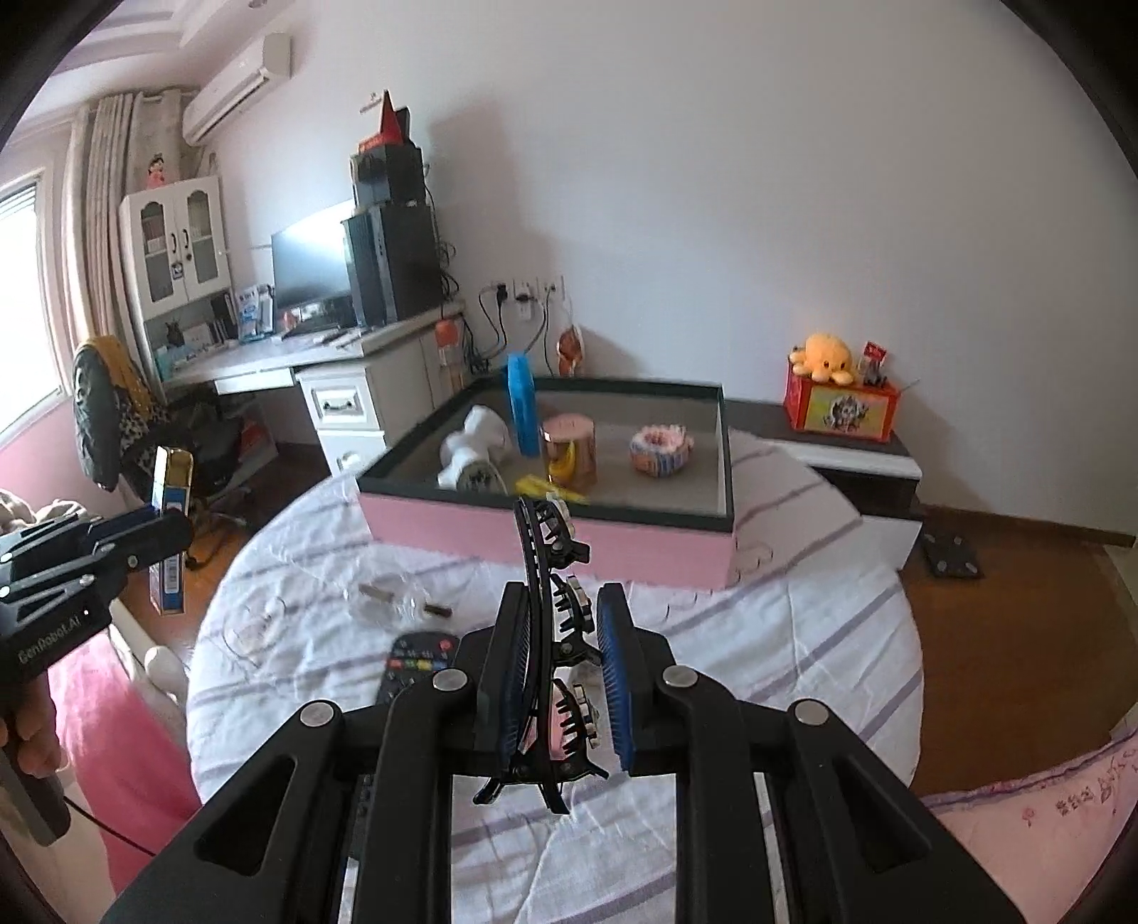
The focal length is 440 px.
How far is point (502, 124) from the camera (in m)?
1.034
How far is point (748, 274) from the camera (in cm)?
110.0
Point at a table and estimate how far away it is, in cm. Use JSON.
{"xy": [782, 640], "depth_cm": 22.5}
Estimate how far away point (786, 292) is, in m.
1.088
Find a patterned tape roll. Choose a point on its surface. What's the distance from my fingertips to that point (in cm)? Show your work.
Where the fingertips would meet: pixel (564, 607), depth ≈ 12.9 cm
Patterned tape roll: pixel (660, 448), depth ≈ 37.8 cm
Ahead = object depth − fingertip depth = 37.8 − 12.9 = 24.9 cm
Right of the fingertips ≈ 8.7 cm
Down from the fingertips ≈ -6.9 cm
Total distance = √(ahead² + right² + down²) = √(24.9² + 8.7² + (-6.9)²) = 27.3 cm
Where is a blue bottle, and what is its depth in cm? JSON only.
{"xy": [522, 406], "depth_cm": 40.2}
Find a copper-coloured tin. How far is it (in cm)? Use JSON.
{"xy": [569, 440], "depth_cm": 35.0}
